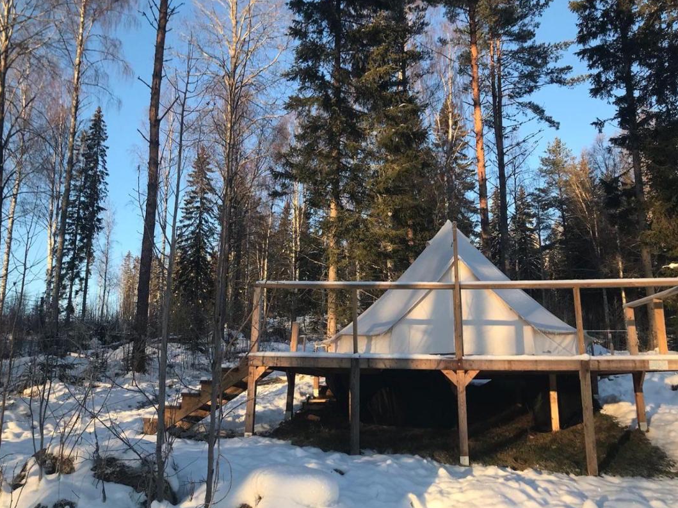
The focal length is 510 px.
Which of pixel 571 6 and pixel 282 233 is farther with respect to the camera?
pixel 282 233

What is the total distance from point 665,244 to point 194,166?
14.6m

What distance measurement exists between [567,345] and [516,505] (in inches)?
174

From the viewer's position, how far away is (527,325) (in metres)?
8.75

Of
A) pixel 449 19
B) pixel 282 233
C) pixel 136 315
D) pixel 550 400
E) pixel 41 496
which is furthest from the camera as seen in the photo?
pixel 282 233

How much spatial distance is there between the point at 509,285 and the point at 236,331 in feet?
12.6

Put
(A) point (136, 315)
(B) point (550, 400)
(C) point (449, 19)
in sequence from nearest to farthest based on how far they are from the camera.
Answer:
1. (B) point (550, 400)
2. (A) point (136, 315)
3. (C) point (449, 19)

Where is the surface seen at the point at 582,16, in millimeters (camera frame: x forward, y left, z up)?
(18025, -8606, 8363)

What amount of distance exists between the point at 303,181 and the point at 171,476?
423 inches

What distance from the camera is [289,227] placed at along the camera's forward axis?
25.6m

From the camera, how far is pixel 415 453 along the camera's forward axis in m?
7.24

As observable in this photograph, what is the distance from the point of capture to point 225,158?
4273 mm

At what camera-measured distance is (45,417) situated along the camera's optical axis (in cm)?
462

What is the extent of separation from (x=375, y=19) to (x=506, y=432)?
12235mm

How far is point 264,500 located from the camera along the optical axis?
13.5 feet

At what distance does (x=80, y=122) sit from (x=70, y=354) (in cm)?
760

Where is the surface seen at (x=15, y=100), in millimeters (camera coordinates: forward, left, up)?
(15518, 9708, 4594)

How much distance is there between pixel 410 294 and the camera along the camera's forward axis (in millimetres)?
9708

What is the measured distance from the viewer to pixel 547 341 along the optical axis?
872 centimetres

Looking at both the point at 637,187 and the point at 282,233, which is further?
the point at 282,233

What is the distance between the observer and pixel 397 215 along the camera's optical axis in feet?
50.1

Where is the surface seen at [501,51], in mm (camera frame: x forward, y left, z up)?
(19252, -6121, 7620)

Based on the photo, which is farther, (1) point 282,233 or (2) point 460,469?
(1) point 282,233
